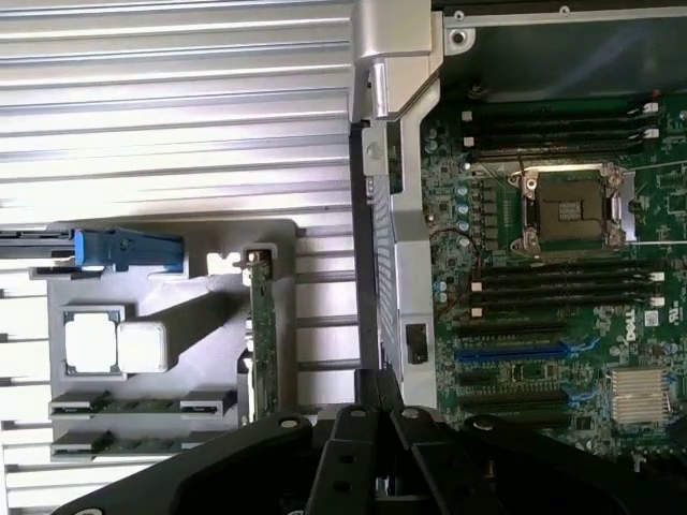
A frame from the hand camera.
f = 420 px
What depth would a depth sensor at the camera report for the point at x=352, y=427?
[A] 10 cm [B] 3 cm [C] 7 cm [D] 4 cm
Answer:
A
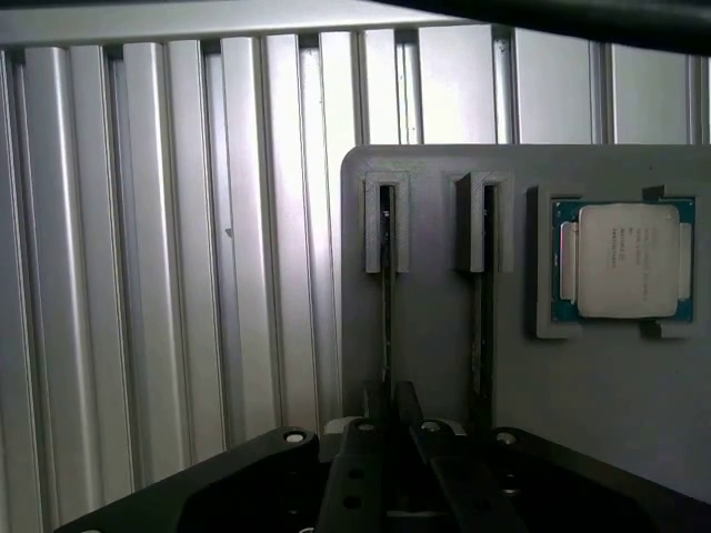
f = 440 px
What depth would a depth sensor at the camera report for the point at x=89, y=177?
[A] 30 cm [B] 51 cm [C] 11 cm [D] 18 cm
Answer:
D
